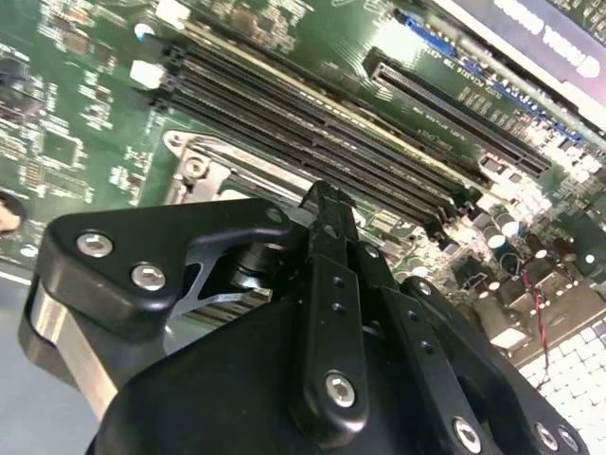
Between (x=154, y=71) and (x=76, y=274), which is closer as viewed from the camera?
(x=76, y=274)

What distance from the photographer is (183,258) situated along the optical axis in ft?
0.255

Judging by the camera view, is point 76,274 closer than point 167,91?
Yes

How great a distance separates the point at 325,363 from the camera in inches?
2.59

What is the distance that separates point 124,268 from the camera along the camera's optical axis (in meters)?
0.068

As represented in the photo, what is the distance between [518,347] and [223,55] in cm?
21.0

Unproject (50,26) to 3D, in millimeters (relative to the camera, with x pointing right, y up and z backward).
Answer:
(-93, 74, -137)

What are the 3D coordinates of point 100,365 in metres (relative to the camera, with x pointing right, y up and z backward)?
(-0.033, -0.023, -0.062)

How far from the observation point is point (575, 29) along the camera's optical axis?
0.073m

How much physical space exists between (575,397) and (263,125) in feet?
0.651

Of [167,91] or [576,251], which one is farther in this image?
[576,251]

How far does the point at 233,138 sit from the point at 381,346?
11.1 centimetres

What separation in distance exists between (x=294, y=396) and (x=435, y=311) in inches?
2.32

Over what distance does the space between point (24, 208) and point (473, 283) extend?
238 mm

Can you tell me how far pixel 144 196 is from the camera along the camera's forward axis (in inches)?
7.20

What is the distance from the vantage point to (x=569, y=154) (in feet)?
0.544

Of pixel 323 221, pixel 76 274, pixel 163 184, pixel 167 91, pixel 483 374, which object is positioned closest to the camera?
pixel 76 274

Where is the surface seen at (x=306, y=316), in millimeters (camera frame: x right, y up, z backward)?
(1, -19, -78)

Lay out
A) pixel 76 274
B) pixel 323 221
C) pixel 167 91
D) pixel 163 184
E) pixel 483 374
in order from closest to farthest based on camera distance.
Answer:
1. pixel 76 274
2. pixel 483 374
3. pixel 323 221
4. pixel 167 91
5. pixel 163 184

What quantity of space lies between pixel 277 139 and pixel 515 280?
0.501 feet

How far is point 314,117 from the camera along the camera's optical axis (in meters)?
0.155

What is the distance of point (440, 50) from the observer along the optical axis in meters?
0.141

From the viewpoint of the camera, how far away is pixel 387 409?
0.233 ft
